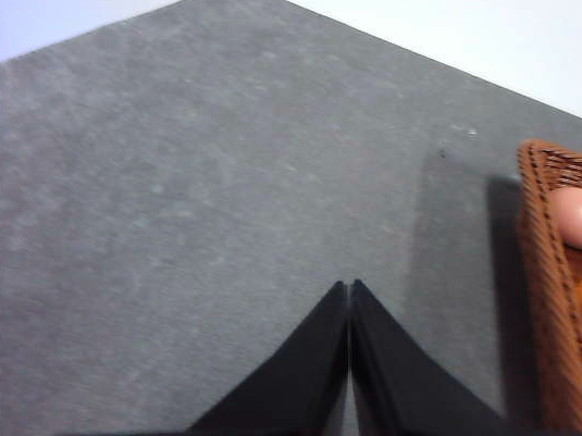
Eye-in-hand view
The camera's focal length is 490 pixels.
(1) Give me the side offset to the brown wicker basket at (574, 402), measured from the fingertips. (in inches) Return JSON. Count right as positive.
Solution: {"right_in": 3.5}
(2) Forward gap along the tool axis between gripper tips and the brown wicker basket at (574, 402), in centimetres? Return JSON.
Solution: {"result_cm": 4.9}
